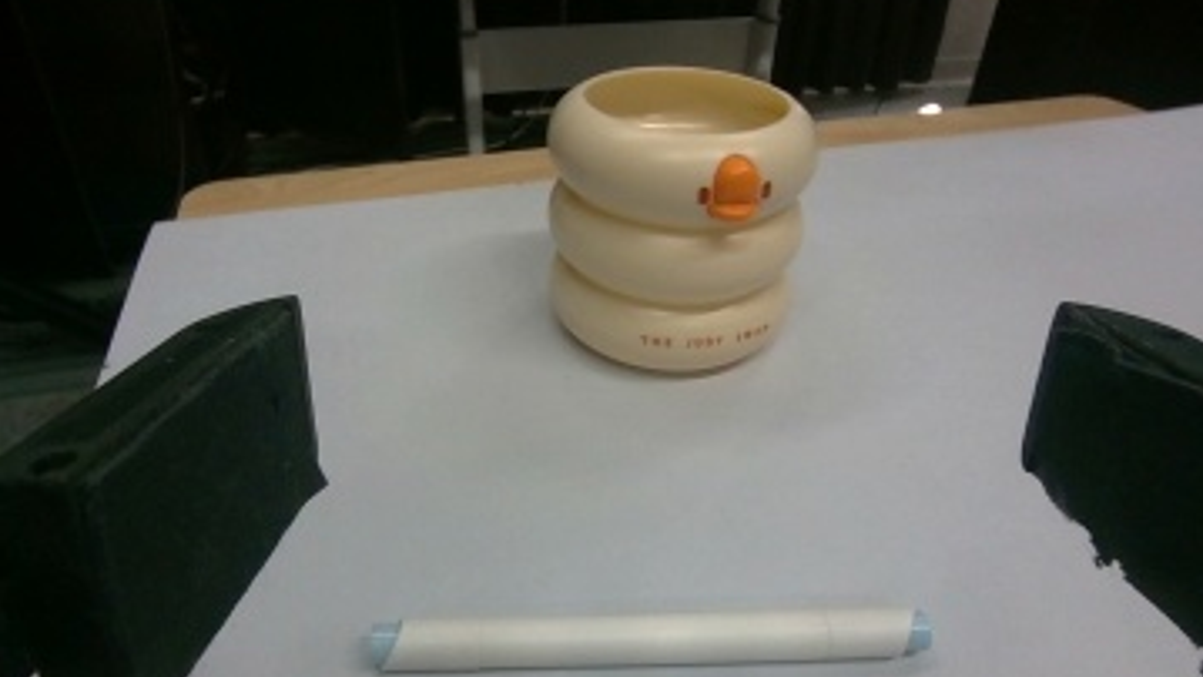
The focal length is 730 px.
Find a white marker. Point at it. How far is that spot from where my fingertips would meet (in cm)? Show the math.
Where the fingertips would meet: pixel (662, 348), depth ≈ 11.4 cm
White marker: pixel (648, 638), depth ≈ 19.6 cm
Ahead = object depth − fingertip depth = 19.6 − 11.4 = 8.2 cm
Right of the fingertips ≈ 0.3 cm
Down from the fingertips ≈ 8.4 cm
Total distance = √(ahead² + right² + down²) = √(8.2² + 0.3² + 8.4²) = 11.7 cm
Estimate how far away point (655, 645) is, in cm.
19.5
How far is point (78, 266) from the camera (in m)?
1.249
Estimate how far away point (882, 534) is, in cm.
23.1
